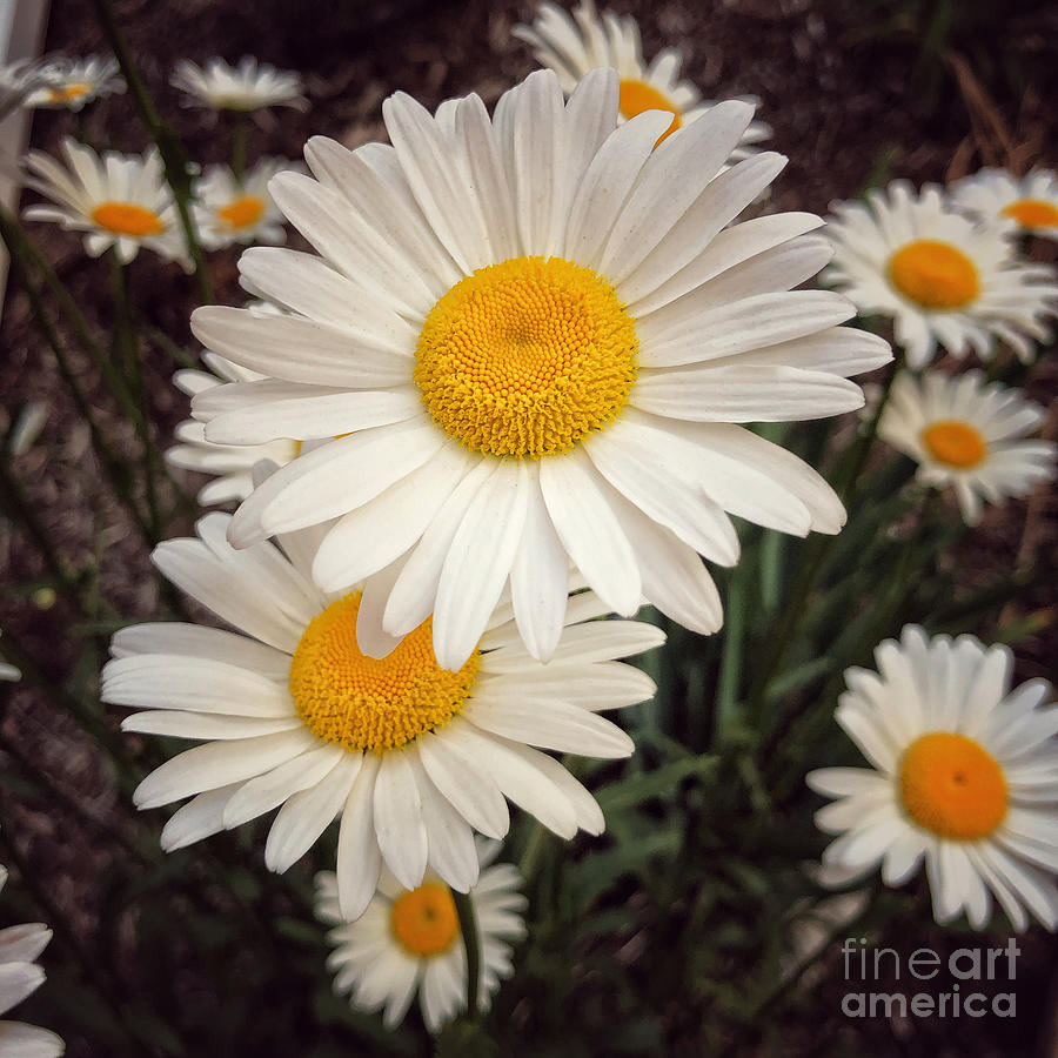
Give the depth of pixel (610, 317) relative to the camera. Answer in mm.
158
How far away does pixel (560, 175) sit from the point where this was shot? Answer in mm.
155
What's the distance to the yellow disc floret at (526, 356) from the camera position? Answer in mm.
158
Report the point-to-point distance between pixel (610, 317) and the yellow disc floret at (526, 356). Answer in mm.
10
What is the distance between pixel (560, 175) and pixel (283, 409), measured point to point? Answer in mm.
39
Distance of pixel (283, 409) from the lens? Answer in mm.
147
